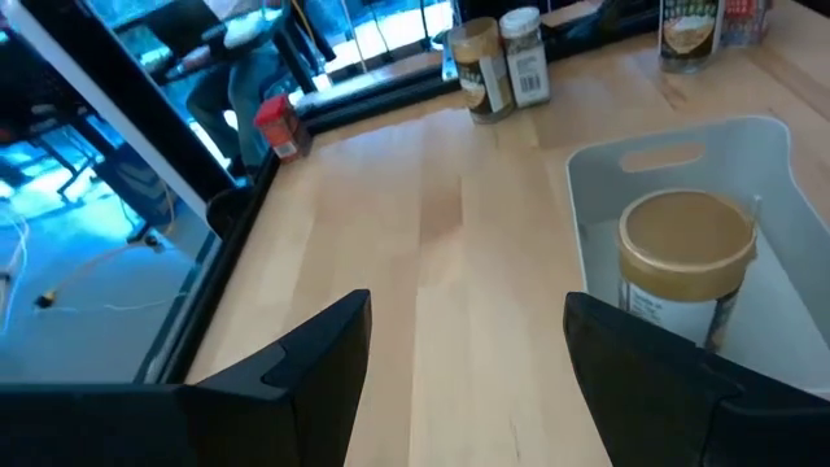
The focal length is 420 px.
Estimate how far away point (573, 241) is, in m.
0.364
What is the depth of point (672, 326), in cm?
22.2
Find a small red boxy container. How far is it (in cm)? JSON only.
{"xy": [278, 122], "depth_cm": 60.8}
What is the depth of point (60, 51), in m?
0.987
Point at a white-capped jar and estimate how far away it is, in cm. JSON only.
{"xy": [520, 23], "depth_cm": 46.0}
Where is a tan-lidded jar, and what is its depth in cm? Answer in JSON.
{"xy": [687, 231], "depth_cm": 20.4}
